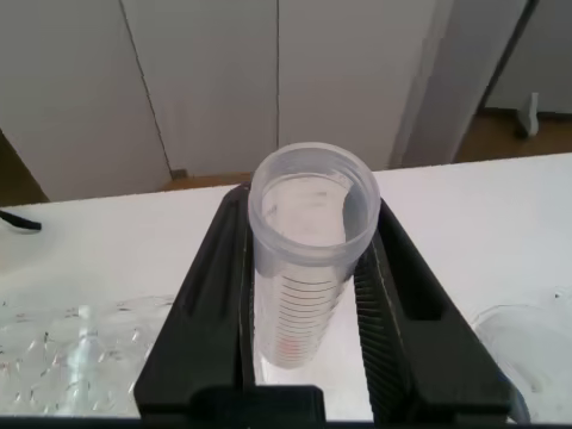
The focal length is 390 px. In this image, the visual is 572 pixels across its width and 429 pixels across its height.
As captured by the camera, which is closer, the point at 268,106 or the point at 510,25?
the point at 510,25

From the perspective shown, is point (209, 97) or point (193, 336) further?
point (209, 97)

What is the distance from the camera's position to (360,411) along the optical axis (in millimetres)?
296

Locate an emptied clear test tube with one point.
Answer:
(306, 257)

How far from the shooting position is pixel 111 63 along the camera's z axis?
1.003m

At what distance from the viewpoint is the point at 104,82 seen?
3.351ft

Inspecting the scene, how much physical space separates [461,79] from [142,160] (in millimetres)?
1005

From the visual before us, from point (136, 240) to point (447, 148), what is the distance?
114.1cm

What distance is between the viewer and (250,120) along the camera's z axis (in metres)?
1.235

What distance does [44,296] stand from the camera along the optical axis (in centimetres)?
35.3

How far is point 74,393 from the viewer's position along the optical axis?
240mm

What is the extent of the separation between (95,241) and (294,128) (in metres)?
0.925

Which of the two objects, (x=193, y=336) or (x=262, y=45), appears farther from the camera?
(x=262, y=45)

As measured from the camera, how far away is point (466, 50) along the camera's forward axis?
3.395ft

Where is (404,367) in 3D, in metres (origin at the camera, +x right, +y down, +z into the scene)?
(0.022, 0.028, 0.072)

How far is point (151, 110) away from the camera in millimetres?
1171

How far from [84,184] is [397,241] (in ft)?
4.165

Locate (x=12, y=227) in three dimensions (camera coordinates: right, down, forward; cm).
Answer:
(-30.0, 1.4, 40.2)
